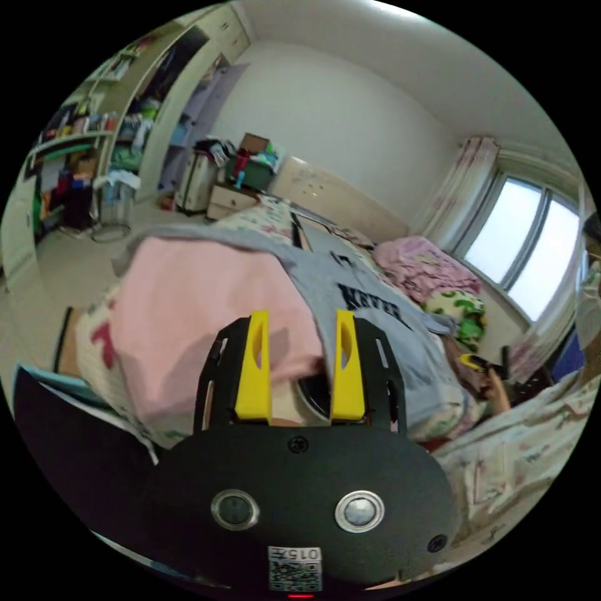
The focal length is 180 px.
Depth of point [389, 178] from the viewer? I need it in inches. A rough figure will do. 79 in
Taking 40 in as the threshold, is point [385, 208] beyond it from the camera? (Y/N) Y
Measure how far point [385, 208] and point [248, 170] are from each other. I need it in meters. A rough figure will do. 2.00 m
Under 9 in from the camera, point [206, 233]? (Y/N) N
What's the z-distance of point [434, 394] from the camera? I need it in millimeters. 397 mm
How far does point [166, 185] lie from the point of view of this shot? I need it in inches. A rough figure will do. 75 in
